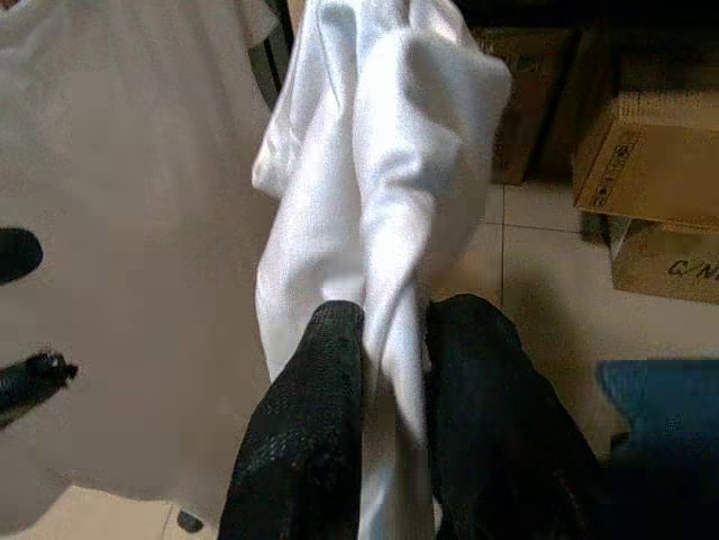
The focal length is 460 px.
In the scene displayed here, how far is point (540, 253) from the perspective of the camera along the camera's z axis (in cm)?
105.6

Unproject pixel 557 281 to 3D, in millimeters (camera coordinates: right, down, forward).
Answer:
(437, 37, 1004)

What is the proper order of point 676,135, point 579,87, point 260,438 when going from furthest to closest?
point 579,87
point 676,135
point 260,438

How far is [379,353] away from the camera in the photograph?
0.077 m

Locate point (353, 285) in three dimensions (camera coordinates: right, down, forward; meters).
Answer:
(-0.002, 0.005, 0.119)

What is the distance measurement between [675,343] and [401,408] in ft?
3.350

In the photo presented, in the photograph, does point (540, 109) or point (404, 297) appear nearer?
point (404, 297)

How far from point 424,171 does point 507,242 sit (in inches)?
41.78

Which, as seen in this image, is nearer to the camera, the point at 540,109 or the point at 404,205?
the point at 404,205

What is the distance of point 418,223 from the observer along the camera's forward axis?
0.272 ft

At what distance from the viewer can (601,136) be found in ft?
2.354

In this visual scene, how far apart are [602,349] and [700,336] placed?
0.605 ft

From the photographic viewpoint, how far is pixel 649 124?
2.132 feet

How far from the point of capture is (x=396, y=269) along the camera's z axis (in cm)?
8.0

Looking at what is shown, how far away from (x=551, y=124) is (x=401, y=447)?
1.123m

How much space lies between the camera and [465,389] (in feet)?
0.220

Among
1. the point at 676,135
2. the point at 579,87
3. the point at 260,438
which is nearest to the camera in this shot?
the point at 260,438

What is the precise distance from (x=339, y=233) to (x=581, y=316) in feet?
3.150

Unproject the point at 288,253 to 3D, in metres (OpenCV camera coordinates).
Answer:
(-0.019, -0.003, 0.122)

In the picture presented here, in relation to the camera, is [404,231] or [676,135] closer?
[404,231]

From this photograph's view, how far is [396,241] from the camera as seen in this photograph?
3.21 inches

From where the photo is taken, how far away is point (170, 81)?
1.141 feet
